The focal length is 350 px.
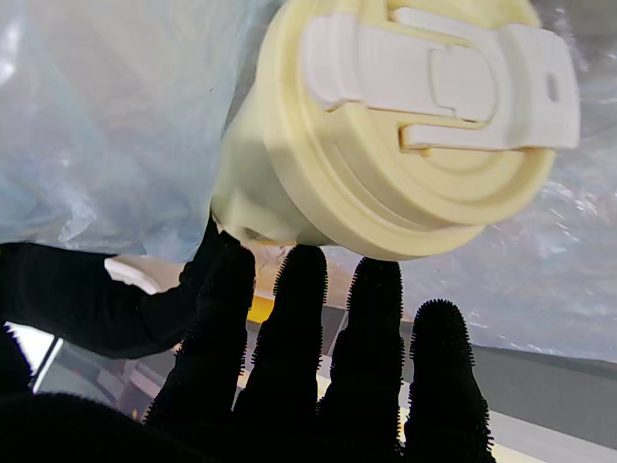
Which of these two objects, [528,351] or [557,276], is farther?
[528,351]

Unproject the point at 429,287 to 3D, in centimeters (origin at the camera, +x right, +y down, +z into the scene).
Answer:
(11.8, 5.7, 36.6)

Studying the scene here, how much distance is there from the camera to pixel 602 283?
25.5 cm

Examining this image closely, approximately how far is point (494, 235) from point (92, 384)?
971 mm

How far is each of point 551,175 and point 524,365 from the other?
31.2cm

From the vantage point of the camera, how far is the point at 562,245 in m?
0.233

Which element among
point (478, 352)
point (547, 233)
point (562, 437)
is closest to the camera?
point (547, 233)

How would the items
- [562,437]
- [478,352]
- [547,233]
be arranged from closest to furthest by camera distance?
[547,233], [562,437], [478,352]

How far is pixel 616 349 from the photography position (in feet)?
1.138

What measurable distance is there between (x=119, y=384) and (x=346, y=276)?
2.211ft

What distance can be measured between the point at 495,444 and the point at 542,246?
0.832 ft

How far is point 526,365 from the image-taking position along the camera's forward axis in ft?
1.349

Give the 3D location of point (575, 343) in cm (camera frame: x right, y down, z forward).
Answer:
(25.5, 10.9, 36.5)

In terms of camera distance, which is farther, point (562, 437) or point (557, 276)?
point (562, 437)

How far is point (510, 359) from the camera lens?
42.3cm

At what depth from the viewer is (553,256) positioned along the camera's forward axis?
24.7 cm

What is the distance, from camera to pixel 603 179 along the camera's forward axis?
6.96 inches

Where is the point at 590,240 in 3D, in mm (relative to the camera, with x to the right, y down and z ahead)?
(160, 6, 220)

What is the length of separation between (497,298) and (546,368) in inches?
5.53

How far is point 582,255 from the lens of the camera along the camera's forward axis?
0.236 metres

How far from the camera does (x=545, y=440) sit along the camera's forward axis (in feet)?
1.188

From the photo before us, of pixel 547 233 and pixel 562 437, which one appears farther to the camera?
pixel 562 437
